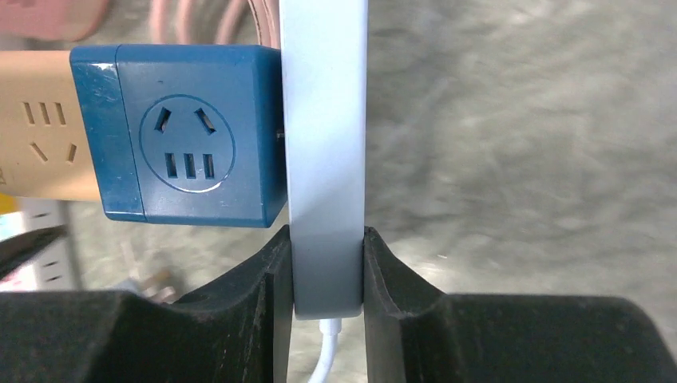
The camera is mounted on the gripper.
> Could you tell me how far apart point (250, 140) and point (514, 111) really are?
111 mm.
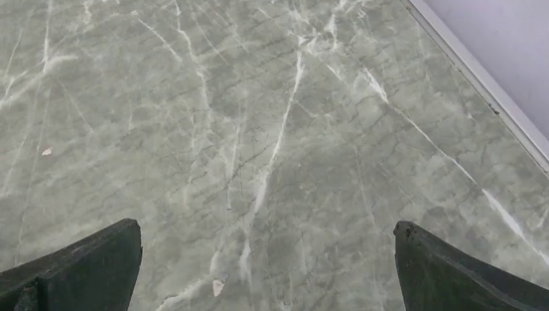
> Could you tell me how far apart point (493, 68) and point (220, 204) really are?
223 mm.
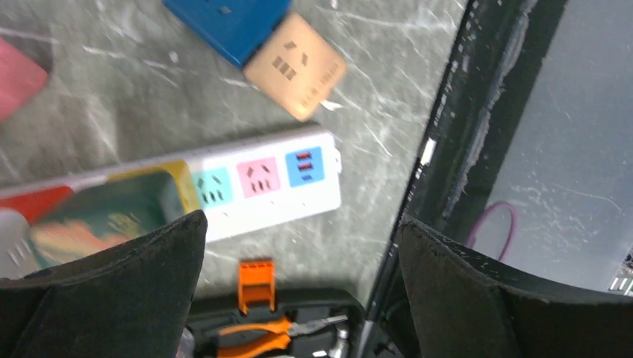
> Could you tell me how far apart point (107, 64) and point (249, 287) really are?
241 mm.
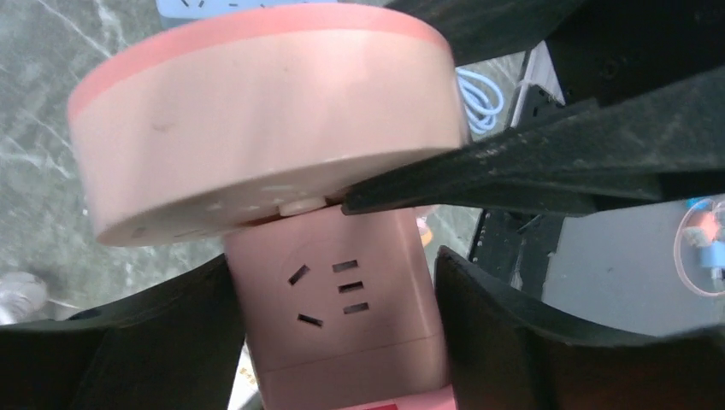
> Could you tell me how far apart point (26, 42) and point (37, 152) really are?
93 mm.
